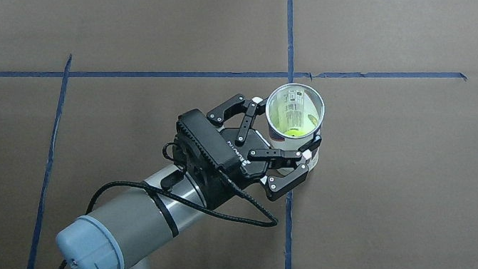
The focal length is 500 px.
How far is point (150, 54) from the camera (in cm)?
90.8
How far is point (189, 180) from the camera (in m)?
0.57
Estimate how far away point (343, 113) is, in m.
0.88
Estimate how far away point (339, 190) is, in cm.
82.2
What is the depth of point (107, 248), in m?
0.52
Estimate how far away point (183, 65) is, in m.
0.90
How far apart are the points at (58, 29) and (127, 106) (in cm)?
21.7
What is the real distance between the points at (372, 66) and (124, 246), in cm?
54.6
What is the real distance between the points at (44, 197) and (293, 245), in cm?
41.6
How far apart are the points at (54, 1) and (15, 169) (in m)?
0.33
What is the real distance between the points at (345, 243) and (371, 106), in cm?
24.3
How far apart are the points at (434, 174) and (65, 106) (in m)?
0.64
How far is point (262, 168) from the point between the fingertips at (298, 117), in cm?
9.8
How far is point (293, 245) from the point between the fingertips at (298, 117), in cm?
22.8
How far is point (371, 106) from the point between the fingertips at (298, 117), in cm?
23.6
